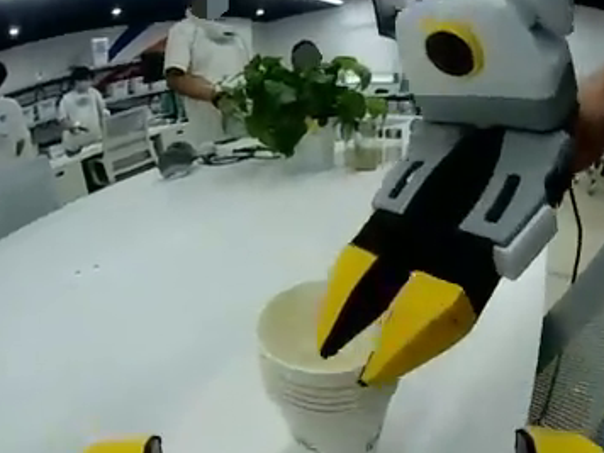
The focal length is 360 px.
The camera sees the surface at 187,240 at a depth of 57 centimetres.
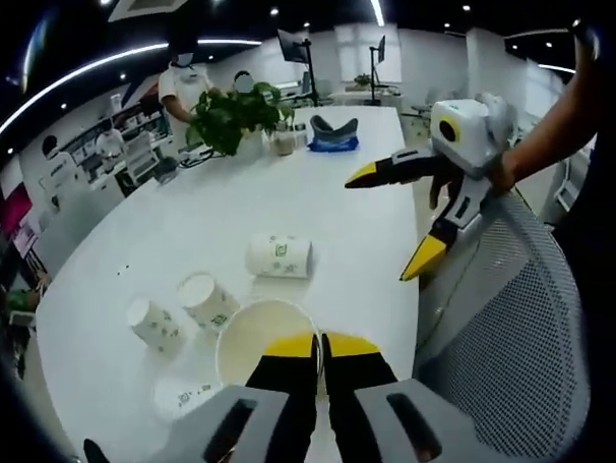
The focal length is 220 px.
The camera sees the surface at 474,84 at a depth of 292 centimetres.
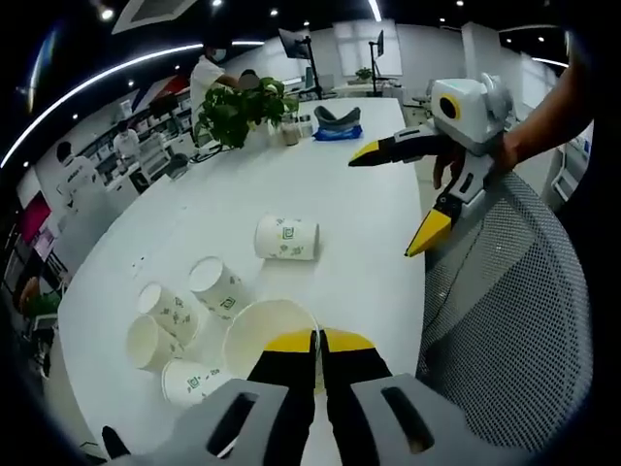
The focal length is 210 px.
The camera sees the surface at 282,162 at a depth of 61 centimetres.
